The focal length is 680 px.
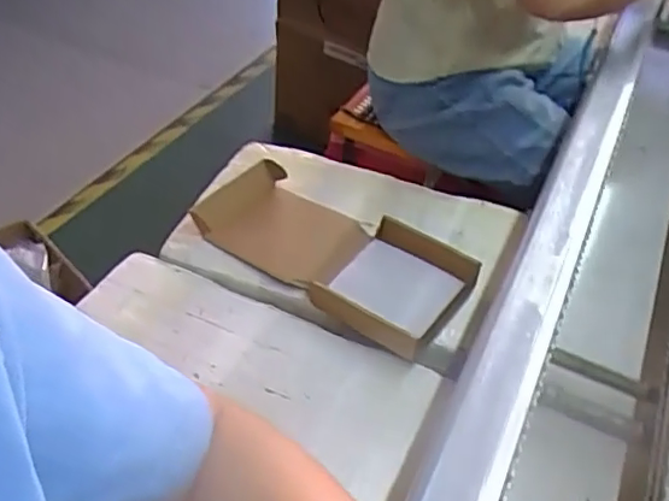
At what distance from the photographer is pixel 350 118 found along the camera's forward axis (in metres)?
1.28

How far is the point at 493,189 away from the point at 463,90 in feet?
0.57

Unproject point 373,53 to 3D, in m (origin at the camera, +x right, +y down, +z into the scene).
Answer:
(0.071, -0.361, 1.238)

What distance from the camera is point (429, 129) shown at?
114.0 cm

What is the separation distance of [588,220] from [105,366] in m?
0.47

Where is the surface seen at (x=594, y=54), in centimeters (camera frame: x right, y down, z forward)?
(44.2, -33.2, 114.9)

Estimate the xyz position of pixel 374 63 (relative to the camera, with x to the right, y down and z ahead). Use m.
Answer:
(0.074, -0.347, 1.255)

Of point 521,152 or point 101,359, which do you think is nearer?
point 101,359

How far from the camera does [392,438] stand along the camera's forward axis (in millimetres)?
709

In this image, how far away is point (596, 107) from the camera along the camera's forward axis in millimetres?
767

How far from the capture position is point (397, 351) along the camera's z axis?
0.79 meters

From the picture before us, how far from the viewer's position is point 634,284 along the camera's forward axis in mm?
716

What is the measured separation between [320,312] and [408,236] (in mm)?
161

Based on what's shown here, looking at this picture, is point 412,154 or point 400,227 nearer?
point 400,227

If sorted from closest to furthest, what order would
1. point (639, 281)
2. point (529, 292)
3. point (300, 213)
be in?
point (529, 292) → point (639, 281) → point (300, 213)

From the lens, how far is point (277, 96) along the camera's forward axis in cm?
233.1

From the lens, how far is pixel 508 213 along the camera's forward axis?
97.6 cm

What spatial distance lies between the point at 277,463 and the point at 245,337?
43.4 cm

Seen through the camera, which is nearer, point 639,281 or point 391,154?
point 639,281

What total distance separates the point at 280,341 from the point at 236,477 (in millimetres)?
411

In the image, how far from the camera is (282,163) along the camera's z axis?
1.04m

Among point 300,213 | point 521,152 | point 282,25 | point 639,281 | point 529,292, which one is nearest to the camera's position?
point 529,292

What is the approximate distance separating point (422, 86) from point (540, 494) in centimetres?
75.7
